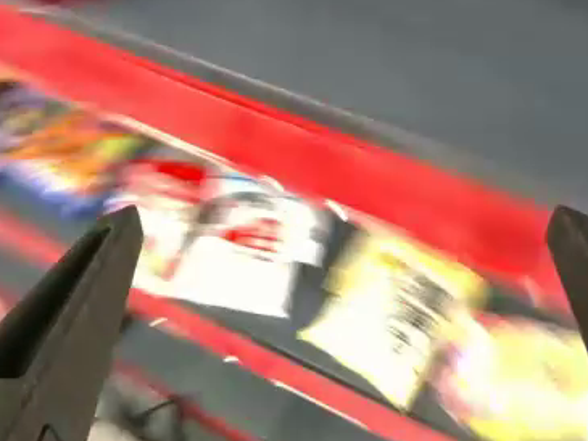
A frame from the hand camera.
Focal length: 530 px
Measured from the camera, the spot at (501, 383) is 52 cm away.
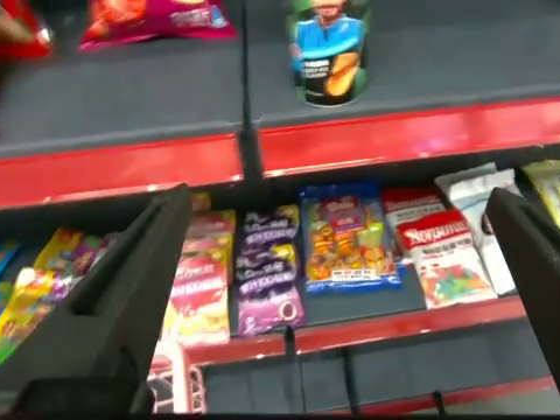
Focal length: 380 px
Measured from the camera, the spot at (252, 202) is 77 cm away.
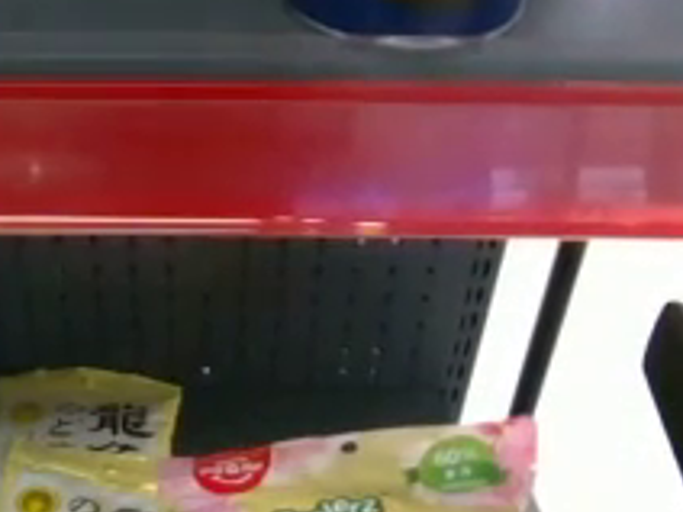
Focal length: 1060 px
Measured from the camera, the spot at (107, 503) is 66 cm away.
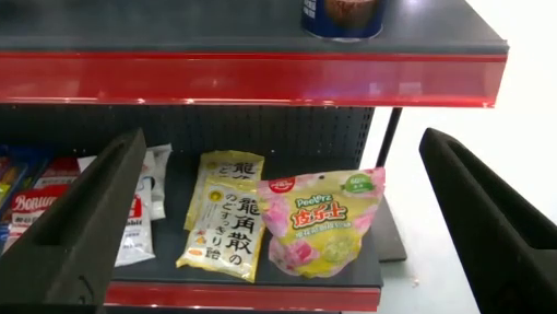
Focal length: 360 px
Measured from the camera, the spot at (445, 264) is 130 cm away.
